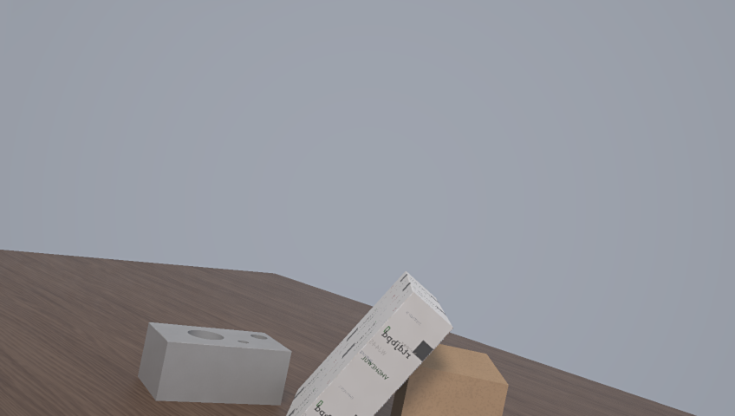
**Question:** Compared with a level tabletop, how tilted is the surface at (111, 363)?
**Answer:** Approx. 0 degrees

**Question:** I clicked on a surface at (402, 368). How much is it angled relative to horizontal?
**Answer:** Approx. 90 degrees

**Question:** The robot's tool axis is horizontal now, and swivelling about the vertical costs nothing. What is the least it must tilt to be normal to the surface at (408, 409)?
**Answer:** Approx. 0 degrees

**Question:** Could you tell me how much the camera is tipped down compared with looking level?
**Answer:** Approx. 0 degrees

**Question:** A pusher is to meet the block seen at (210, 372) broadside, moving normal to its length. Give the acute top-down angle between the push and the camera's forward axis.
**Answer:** Approx. 31 degrees

